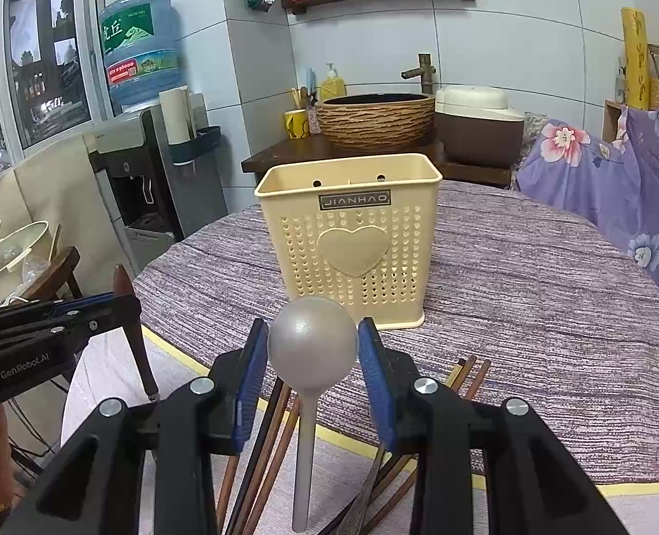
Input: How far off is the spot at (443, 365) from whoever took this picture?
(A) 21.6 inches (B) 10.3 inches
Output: B
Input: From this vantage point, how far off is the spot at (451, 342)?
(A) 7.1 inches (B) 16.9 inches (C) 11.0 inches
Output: C
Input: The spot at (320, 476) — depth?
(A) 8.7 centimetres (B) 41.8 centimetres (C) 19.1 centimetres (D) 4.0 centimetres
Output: C
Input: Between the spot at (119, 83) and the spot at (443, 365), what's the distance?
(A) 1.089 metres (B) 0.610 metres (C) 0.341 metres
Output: A
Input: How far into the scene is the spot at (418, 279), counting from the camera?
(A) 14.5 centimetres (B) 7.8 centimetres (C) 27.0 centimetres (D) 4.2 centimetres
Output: C
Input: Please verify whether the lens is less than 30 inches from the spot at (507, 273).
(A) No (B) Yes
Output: B
